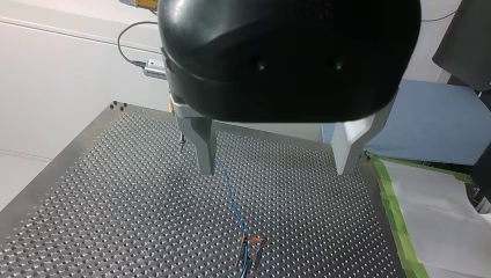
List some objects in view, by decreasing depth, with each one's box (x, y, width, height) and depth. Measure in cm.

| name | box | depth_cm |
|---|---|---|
| blue panel | [365, 80, 126, 84] | 127.7 |
| green tape | [369, 153, 105, 31] | 111.1 |
| white paper sheet | [382, 160, 109, 118] | 84.7 |
| blue cable | [217, 158, 32, 120] | 73.9 |
| green tape | [372, 155, 56, 123] | 73.1 |

